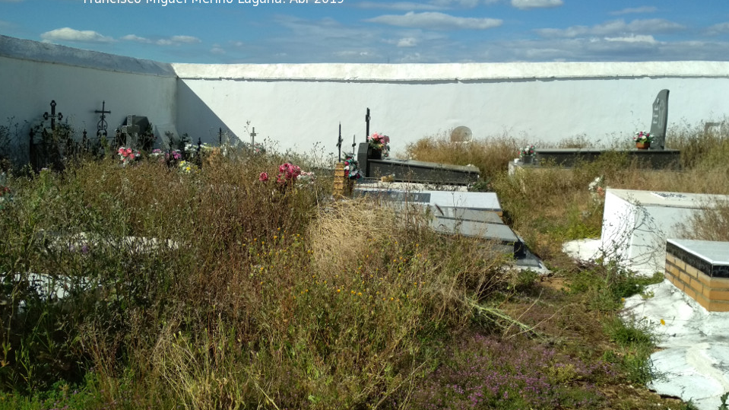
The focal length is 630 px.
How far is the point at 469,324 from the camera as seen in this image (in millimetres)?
4613

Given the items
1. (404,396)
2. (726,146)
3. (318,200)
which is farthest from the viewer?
(726,146)

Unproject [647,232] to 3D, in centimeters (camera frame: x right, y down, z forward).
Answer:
(293, 28, 654)

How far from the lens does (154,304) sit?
3.70 meters

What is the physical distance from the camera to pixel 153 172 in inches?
291

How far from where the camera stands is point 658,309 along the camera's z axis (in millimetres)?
4958

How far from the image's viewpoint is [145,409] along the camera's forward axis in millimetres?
3025

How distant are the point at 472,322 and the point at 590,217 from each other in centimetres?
474

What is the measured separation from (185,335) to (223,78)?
14342 millimetres

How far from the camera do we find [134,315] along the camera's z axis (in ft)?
11.4

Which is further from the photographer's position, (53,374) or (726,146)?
(726,146)

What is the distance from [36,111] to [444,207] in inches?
318

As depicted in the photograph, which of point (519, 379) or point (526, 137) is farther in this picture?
point (526, 137)

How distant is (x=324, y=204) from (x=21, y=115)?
7.53m

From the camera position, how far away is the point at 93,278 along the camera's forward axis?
3.73 meters

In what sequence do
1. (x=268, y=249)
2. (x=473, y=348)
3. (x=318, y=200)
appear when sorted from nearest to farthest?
(x=473, y=348), (x=268, y=249), (x=318, y=200)

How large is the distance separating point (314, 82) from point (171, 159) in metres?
6.51

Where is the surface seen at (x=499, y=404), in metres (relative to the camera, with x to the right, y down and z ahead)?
(0.75, 1.11, 3.53)

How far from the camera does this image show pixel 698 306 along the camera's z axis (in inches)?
179

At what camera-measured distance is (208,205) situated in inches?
215

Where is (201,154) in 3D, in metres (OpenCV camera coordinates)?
(-2.80, -0.88, 10.88)

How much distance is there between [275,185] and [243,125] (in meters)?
11.1

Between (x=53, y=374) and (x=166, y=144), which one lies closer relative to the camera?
(x=53, y=374)
